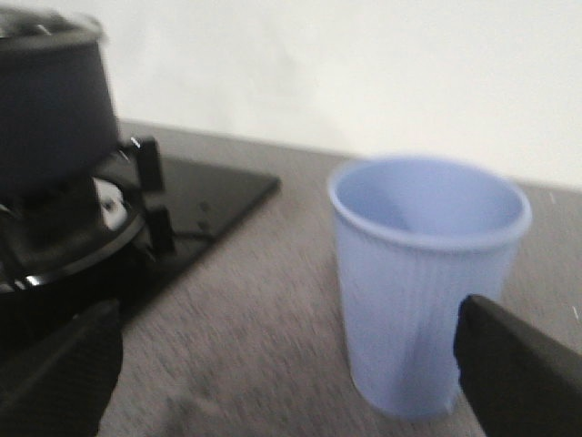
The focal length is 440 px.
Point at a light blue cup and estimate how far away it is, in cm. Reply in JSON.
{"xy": [431, 228], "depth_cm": 24.3}
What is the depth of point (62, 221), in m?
0.33
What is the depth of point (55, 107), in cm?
28.0
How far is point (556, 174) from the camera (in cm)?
44.1
